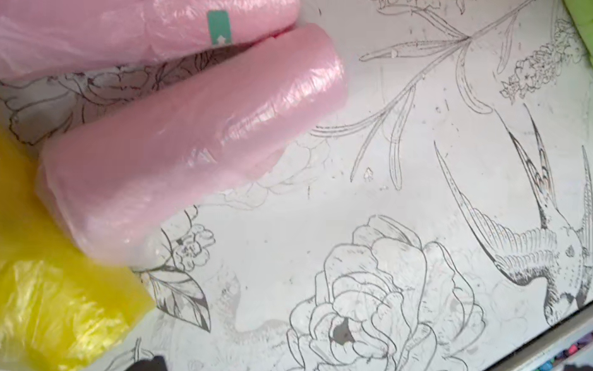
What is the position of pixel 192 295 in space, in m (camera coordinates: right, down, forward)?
(-0.056, 0.057, 0.259)

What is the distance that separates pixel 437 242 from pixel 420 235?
15 millimetres

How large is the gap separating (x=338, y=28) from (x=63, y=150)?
0.515 ft

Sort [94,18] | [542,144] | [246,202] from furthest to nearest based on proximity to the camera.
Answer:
[542,144]
[246,202]
[94,18]

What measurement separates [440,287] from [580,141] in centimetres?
15.5

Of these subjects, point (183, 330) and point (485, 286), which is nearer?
point (183, 330)

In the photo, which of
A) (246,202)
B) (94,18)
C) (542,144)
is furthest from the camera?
(542,144)

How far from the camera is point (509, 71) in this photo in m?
0.282

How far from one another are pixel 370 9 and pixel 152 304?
20.0 cm

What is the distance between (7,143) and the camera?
0.699ft

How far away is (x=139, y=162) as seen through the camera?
20.4 cm

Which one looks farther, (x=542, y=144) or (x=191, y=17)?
(x=542, y=144)

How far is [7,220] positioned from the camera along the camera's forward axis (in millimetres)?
198

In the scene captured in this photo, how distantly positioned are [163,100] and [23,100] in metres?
0.081

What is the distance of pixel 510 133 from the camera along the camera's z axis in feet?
0.937

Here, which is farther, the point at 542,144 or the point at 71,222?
the point at 542,144

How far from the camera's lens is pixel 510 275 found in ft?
0.968

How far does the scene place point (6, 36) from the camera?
194mm

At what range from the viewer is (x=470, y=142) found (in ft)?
0.922

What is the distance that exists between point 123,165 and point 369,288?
16.0 centimetres

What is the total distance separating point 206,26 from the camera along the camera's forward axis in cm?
21.2

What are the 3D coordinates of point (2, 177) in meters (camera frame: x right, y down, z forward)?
(-0.120, -0.004, 0.202)

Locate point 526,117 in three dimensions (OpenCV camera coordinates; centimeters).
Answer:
(16.9, -4.7, 28.7)
